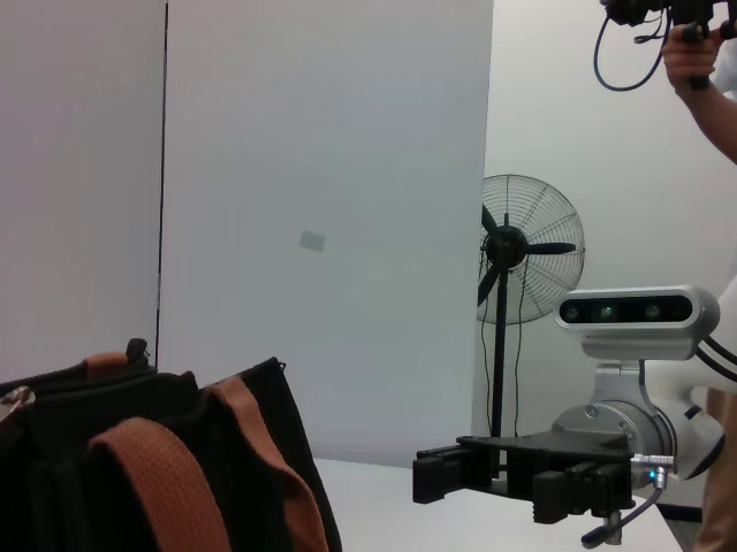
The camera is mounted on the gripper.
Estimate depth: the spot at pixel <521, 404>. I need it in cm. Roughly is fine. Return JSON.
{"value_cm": 252}
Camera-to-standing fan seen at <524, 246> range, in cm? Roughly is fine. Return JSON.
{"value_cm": 235}
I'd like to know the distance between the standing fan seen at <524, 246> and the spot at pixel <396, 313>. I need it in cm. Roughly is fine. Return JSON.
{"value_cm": 161}
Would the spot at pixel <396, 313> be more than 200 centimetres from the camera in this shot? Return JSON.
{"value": false}
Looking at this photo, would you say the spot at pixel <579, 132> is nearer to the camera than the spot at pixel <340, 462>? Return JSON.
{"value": false}
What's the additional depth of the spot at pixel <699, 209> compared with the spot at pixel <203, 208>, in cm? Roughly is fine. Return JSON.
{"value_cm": 138}
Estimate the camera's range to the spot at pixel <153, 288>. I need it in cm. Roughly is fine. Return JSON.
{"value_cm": 88}
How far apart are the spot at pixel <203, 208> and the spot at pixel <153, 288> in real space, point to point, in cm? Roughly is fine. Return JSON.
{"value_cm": 12}
